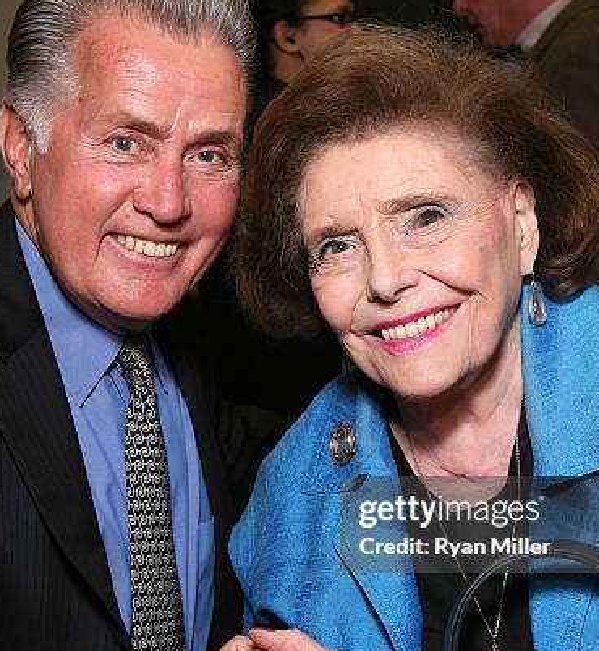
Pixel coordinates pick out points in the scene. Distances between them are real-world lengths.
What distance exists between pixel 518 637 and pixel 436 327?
1.36ft

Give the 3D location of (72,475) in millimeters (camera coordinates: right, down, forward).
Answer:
(-299, 197, 1747)

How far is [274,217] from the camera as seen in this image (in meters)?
1.96

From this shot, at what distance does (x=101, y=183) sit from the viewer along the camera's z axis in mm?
1813

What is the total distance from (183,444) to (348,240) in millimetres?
455

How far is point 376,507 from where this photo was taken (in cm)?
186

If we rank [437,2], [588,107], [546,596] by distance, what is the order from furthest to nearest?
1. [437,2]
2. [588,107]
3. [546,596]

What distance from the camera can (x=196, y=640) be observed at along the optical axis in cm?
198

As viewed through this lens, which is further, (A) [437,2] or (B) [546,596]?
(A) [437,2]

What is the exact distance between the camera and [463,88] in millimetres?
1823

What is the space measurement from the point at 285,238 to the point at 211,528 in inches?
17.9

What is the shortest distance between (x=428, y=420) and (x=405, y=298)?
228 mm

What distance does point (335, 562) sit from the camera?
71.6 inches

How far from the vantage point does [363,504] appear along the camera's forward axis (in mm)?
1863

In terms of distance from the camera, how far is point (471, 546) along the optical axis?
183cm

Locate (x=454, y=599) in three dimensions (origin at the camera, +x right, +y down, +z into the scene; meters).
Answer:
(0.21, 0.37, 1.79)

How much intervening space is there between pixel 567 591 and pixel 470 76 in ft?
2.32

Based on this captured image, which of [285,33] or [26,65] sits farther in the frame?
[285,33]

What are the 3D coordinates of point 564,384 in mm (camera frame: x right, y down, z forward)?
(349, 78, 1759)

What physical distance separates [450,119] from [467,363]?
0.33m

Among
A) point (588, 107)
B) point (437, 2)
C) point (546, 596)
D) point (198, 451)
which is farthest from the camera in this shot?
point (437, 2)

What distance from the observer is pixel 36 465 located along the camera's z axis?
5.63ft

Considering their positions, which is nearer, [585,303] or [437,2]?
[585,303]
